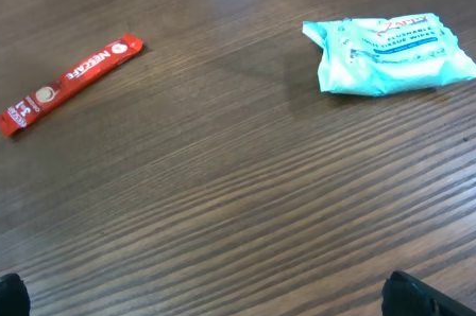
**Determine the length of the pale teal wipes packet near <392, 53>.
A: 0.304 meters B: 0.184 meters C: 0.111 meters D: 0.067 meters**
C

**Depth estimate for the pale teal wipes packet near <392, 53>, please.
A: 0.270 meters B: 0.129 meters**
A

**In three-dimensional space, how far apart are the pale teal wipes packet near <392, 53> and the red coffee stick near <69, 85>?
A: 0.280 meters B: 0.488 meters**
A

